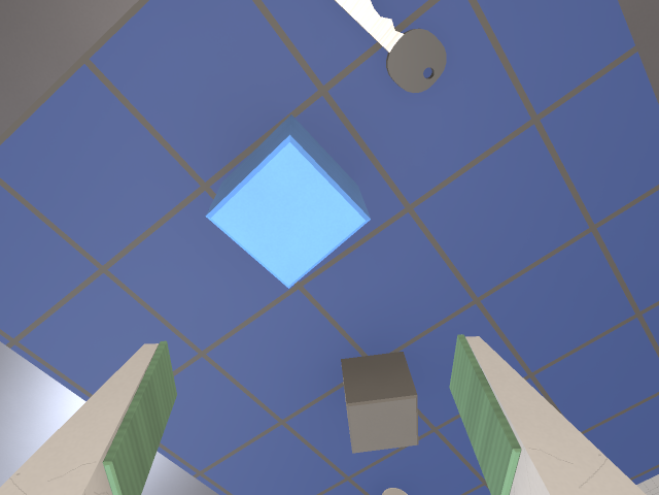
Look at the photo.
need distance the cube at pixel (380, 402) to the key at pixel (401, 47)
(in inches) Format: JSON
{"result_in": 5.6}
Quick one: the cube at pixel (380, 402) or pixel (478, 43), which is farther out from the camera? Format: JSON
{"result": "cube at pixel (380, 402)"}
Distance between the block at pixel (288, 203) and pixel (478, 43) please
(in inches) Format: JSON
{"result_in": 3.6}
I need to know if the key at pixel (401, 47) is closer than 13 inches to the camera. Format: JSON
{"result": true}
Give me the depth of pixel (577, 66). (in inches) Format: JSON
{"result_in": 6.7}
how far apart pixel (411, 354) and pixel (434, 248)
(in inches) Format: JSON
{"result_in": 2.3}
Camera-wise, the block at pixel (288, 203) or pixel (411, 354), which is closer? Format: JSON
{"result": "block at pixel (288, 203)"}
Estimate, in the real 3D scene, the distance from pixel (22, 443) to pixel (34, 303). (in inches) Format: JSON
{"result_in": 3.6}
